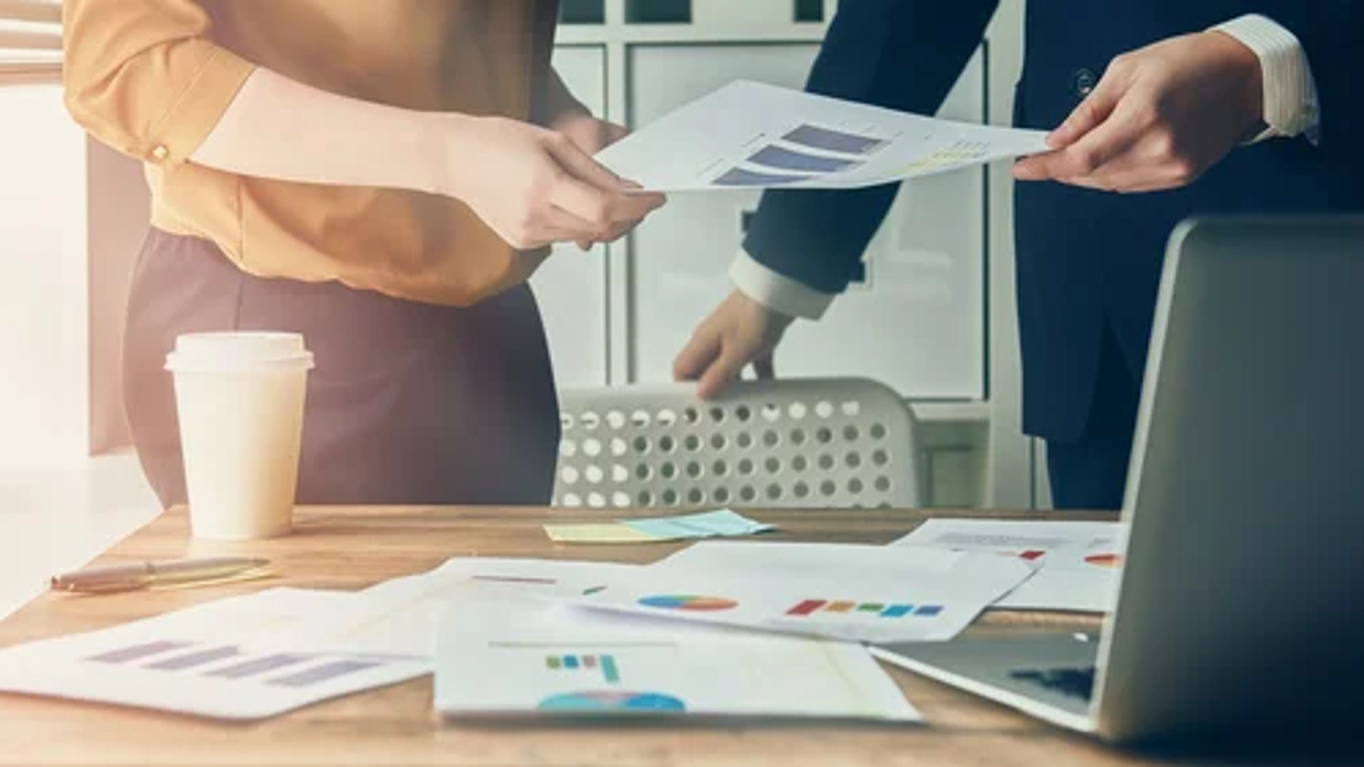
- how far away is the pen on desk at (x=156, y=574) from the paper coffee cup at (x=241, y=429)
I need it in m. A rough figure will do. Use a full sentence.
- The direct distance between the paper coffee cup at (x=241, y=429) and the pen on desk at (x=156, y=574) works out to 0.2 m.
- Work out whether the white dress shirt cuff at (x=1280, y=77) or the document with pie chart at (x=647, y=670) is the more distant one. Use a full sentence.
- Of the white dress shirt cuff at (x=1280, y=77) and the document with pie chart at (x=647, y=670), the camera is farther from the white dress shirt cuff.
- How much more depth does the paper coffee cup at (x=241, y=429) have than the paper with bar chart at (x=192, y=661)? I need it in m. A rough figure will do. Use a full sentence.
- The extra depth of the paper coffee cup at (x=241, y=429) over the paper with bar chart at (x=192, y=661) is 0.3 m.
- Range to the coffee cup lid at (x=241, y=353)? I need it in m. A rough figure will do. Use a full sentence.
- Looking through the camera, the coffee cup lid at (x=241, y=353) is about 1.8 m away.
- What's the z-distance of point (x=808, y=459) from the camera? I need it in m. A rough figure will do. Tell me briefly.
- The camera sees point (x=808, y=459) at a depth of 2.4 m.
- Identify the one closer to the camera: point (x=167, y=94) or the pen on desk at (x=156, y=574). Use a full sentence.
- Between point (x=167, y=94) and the pen on desk at (x=156, y=574), the lens is nearest to the pen on desk at (x=156, y=574).
